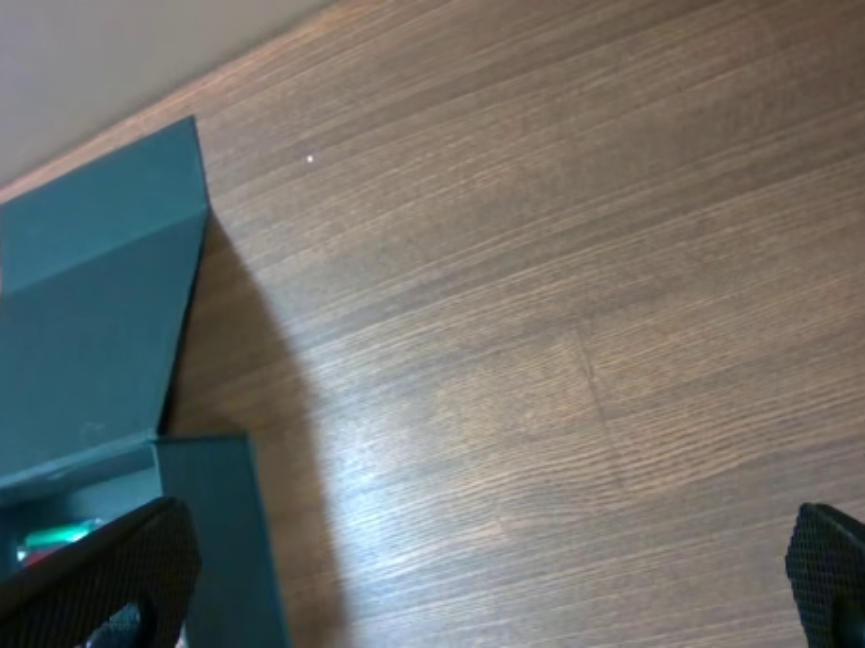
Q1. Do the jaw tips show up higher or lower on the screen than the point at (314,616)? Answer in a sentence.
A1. In the image, the jaw tips appear higher than the point at (314,616).

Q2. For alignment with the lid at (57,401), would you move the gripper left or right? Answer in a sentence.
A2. The lid at (57,401) lies to the gripper's left.

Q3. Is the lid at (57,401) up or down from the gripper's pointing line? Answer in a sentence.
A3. To aim directly at the lid at (57,401), the end effector must shift, in its own frame, down.

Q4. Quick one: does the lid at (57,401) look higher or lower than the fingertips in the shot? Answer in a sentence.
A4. In the shot, the lid at (57,401) appears higher than the fingertips.

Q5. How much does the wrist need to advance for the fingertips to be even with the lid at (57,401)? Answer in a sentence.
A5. The fingertips would draw level with the lid at (57,401) after a forward move of 24.5 cm.

